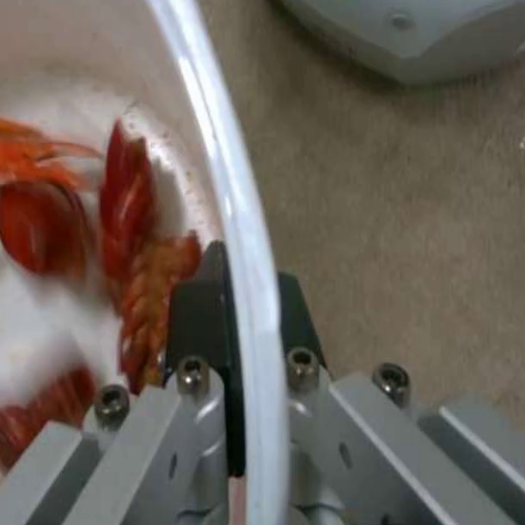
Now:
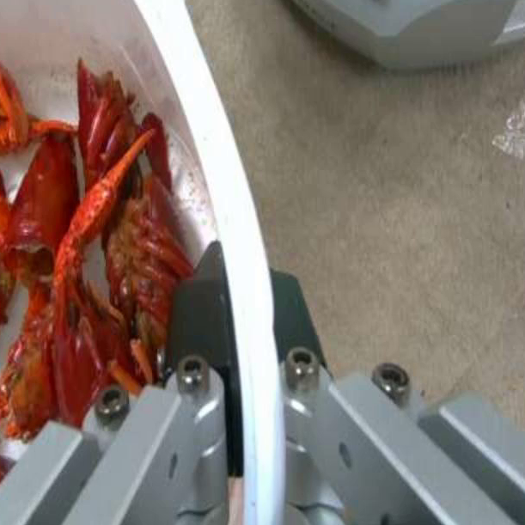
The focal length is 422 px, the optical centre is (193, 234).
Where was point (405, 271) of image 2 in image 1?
[440, 286]
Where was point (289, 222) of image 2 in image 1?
[318, 248]
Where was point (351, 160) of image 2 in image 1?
[377, 180]
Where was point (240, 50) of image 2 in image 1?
[254, 81]
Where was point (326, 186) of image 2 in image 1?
[353, 208]
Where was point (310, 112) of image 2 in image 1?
[331, 136]
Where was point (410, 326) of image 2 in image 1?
[450, 342]
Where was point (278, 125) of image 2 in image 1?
[299, 152]
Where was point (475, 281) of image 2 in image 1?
[513, 289]
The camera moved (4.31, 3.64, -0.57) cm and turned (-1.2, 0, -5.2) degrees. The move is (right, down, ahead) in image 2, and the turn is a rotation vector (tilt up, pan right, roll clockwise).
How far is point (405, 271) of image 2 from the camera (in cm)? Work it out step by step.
Same point in image 1: (440, 286)
Lens distortion: small, but non-square pixels can throw off triangulation
Depth: about 62.8 cm
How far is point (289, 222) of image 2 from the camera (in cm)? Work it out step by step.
Same point in image 1: (318, 248)
Lens distortion: small
Without the rotation = (318, 248) rotated by (1.2, 0, 5.2) degrees = (317, 250)
Parallax in x = 317 - 289 = 28 px
Pixels from centre = 317 - 193 = 124 px
Depth = (focal length * move right - pixels from centre * move ahead) / parallax = (422 * 4.31 - 124 * (-0.57)) / 28 = (1818.82 - (-70.68)) / 28 = 1889.5 / 28 = 67.5 cm
